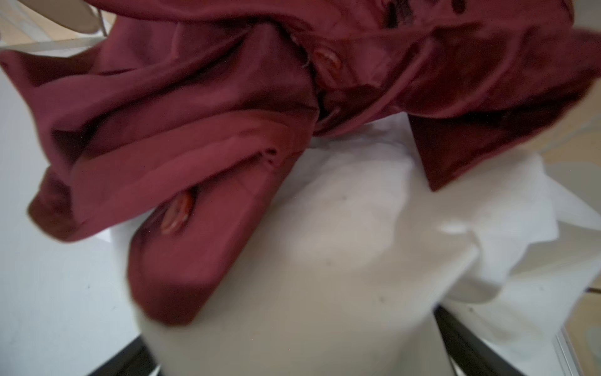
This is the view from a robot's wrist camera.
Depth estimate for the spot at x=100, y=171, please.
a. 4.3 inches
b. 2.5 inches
b. 2.5 inches
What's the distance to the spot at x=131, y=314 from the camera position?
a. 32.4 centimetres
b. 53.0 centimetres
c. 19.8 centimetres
c. 19.8 centimetres
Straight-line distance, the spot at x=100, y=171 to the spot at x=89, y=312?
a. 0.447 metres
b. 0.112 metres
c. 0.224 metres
c. 0.224 metres
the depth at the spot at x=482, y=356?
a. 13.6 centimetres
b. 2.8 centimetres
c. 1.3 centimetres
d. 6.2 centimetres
d. 6.2 centimetres
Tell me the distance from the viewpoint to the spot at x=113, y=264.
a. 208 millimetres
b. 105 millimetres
a. 208 millimetres
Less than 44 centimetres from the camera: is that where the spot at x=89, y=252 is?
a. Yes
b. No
a. Yes
